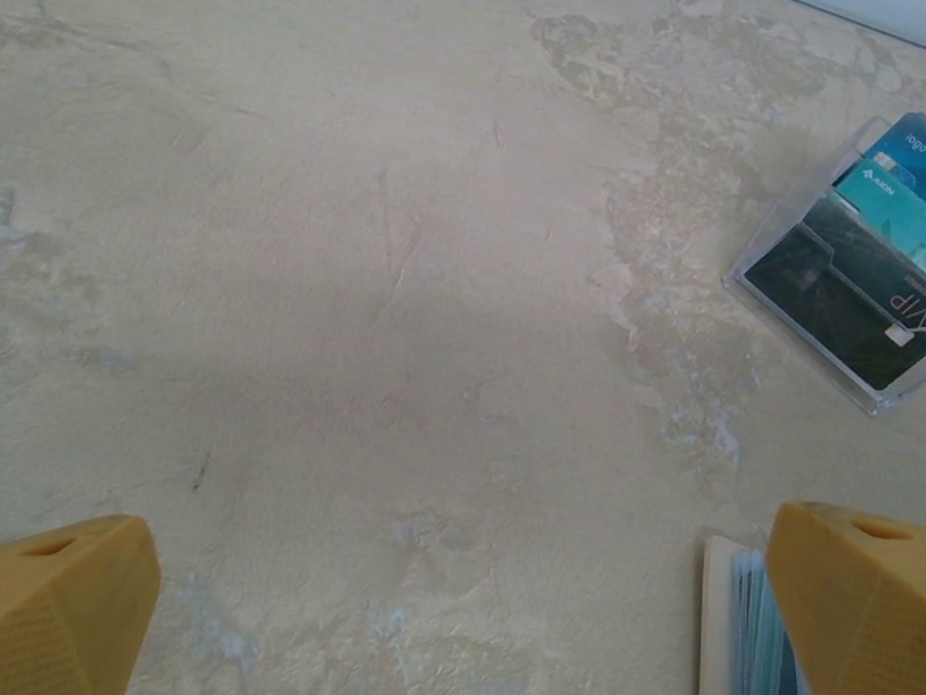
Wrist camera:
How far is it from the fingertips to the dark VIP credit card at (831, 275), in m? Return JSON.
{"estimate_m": 0.296}
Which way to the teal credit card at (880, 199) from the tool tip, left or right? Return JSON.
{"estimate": "right"}
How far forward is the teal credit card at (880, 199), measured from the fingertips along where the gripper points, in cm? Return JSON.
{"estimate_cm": 24.8}
